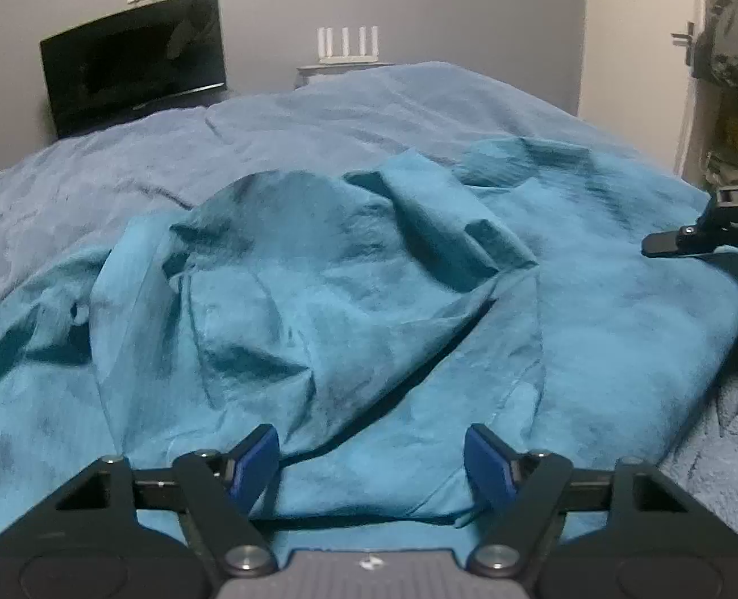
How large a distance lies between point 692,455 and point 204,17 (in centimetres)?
186.5

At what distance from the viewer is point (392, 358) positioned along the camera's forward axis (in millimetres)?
191

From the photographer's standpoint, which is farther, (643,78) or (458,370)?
(643,78)

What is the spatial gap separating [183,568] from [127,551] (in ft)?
0.036

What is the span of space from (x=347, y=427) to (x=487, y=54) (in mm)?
2335

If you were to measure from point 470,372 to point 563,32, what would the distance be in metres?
2.706

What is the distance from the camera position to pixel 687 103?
120.0cm

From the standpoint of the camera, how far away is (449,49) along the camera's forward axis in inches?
73.69

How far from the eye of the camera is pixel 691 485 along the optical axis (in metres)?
0.155

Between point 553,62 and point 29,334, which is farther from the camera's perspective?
point 553,62

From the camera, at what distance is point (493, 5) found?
5.925ft

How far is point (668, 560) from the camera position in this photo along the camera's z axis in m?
0.046

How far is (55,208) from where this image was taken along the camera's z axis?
0.537 m

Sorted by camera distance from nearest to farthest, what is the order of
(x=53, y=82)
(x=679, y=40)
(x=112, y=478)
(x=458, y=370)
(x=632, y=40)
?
(x=112, y=478), (x=458, y=370), (x=53, y=82), (x=679, y=40), (x=632, y=40)

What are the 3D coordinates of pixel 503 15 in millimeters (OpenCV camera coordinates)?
(716, -1566, 1851)

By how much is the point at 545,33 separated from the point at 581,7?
1.313 ft

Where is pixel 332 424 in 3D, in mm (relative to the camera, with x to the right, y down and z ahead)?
(-15, 53, 174)

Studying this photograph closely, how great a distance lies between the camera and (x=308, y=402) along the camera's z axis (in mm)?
177

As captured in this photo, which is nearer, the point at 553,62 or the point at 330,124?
the point at 330,124

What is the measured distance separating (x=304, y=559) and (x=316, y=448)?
0.117 meters

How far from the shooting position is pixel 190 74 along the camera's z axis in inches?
56.42

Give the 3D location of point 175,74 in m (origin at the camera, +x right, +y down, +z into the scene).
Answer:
(-0.766, -0.915, 1.403)

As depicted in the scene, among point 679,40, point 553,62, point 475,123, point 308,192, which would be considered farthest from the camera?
point 553,62
